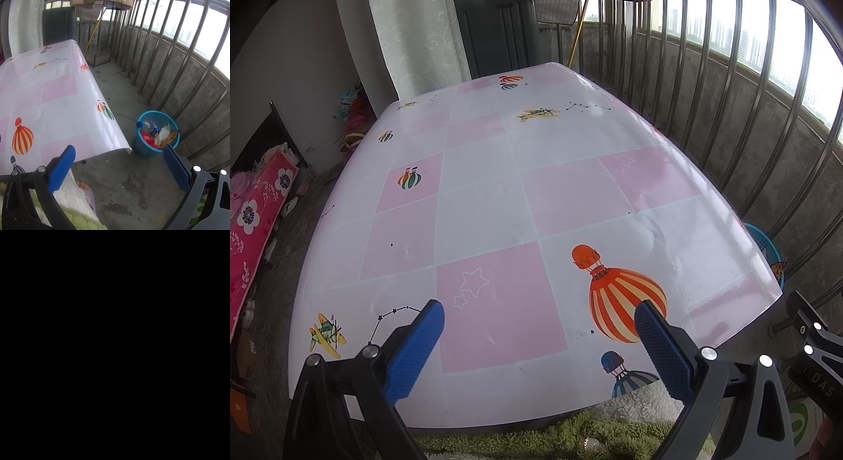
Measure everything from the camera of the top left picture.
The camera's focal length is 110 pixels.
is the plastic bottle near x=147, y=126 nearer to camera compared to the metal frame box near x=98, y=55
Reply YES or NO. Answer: YES
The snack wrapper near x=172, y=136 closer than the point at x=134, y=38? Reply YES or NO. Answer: YES
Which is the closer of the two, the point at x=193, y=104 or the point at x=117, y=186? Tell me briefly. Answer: the point at x=117, y=186
